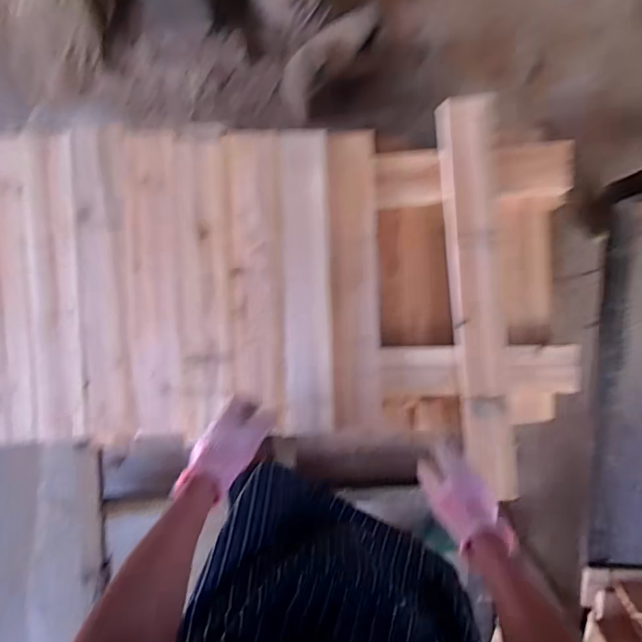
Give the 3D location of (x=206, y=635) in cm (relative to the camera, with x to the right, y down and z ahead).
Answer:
(-12.5, 34.2, 56.4)

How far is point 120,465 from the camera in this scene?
119.9 centimetres

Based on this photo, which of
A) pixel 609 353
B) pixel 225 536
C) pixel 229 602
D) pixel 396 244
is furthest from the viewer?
pixel 609 353

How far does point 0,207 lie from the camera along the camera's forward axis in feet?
2.676

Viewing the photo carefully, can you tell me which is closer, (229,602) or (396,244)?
(229,602)

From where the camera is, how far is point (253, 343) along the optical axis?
850 millimetres

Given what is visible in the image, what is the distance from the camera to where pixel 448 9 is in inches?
49.75

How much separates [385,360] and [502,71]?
90.2 centimetres

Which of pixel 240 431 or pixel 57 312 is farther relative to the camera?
pixel 57 312

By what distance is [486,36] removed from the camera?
1.300 m

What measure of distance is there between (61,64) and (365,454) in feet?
3.801

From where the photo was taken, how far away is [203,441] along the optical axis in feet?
2.115

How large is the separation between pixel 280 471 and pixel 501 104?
43.58 inches

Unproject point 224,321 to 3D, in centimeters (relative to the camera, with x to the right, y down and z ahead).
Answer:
(-15.8, 0.1, 84.9)

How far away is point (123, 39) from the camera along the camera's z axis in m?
1.198

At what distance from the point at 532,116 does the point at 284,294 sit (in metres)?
0.948

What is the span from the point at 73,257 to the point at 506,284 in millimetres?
725

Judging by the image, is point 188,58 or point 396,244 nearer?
point 396,244

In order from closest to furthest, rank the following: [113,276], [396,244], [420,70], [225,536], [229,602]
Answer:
[229,602] < [225,536] < [113,276] < [396,244] < [420,70]

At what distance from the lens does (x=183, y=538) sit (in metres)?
0.519

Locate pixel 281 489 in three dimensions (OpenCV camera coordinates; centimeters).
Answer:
(-6.1, 25.6, 78.8)

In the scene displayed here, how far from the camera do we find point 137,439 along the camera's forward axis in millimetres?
848

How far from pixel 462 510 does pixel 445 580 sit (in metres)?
0.251
